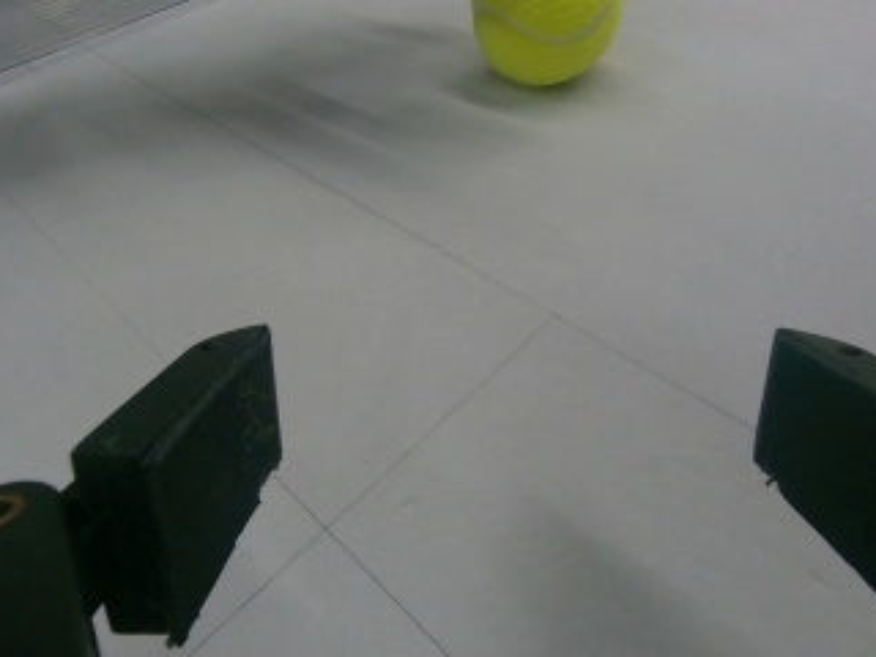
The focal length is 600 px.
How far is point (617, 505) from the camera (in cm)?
14.8
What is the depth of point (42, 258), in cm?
23.0
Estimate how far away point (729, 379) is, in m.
0.170
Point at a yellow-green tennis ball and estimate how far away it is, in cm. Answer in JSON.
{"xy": [546, 36], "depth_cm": 25.1}
